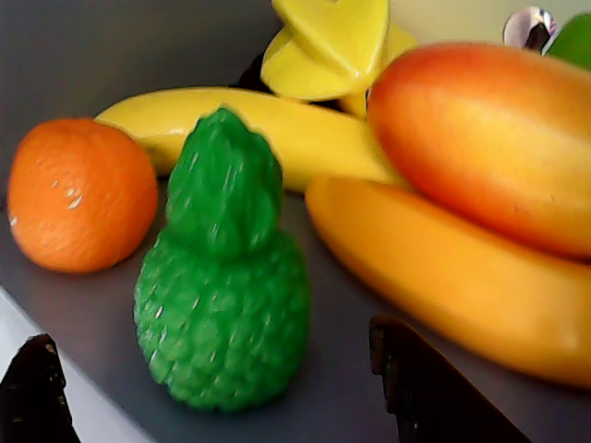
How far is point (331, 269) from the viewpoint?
0.652 feet

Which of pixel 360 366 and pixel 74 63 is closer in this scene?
pixel 360 366

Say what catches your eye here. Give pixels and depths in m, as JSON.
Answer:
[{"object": "green pineapple", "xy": [223, 296], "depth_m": 0.120}]

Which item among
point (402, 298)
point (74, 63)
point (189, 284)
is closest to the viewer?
point (189, 284)

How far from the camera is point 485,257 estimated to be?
0.16 m

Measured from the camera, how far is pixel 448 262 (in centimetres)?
15.9

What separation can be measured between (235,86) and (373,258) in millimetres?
153

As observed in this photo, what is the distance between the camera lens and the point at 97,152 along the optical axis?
179mm

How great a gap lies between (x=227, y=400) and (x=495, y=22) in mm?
215

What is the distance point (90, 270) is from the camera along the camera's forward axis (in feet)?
0.62

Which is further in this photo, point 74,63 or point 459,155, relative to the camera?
point 74,63

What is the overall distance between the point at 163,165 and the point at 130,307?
8.3 cm

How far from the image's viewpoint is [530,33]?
26.8 cm

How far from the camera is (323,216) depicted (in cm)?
19.3

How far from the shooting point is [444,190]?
6.55 inches

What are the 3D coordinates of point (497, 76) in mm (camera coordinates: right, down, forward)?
(46, -36, 151)

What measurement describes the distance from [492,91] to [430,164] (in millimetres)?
27

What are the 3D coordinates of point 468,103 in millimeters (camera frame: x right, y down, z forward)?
(39, -29, 153)
